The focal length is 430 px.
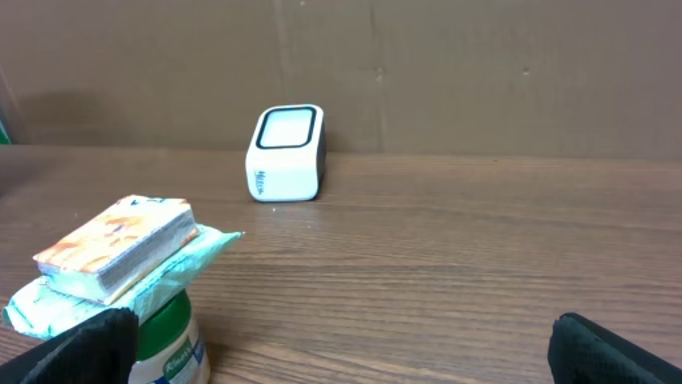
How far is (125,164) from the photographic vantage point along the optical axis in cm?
72.4

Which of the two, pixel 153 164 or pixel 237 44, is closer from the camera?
pixel 237 44

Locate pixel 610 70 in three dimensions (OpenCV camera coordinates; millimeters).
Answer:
(325, -147, 509)

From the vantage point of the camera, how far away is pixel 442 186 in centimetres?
53.9

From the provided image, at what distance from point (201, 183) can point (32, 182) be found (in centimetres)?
30.9

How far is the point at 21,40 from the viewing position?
0.805 metres

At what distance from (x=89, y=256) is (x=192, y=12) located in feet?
1.717

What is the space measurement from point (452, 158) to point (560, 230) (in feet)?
0.683

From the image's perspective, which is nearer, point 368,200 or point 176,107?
point 368,200

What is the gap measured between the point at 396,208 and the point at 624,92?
31.6 cm

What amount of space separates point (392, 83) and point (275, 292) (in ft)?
1.134

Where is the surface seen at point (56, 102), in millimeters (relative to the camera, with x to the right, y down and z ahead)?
(-563, -178, 847)

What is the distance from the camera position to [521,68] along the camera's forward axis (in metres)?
0.540

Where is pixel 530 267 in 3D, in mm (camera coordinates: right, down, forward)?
(169, 67, 386)

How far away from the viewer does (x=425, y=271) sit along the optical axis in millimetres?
398

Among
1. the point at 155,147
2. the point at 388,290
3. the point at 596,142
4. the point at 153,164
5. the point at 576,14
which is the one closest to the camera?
the point at 388,290

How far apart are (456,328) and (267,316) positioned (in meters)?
0.154

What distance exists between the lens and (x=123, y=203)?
289 mm

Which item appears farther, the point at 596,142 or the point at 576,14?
the point at 596,142

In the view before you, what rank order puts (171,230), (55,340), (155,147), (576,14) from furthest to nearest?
(155,147) → (576,14) → (171,230) → (55,340)

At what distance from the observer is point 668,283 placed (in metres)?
0.350

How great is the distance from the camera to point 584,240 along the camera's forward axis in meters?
0.411

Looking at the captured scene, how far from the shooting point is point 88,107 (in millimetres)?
822
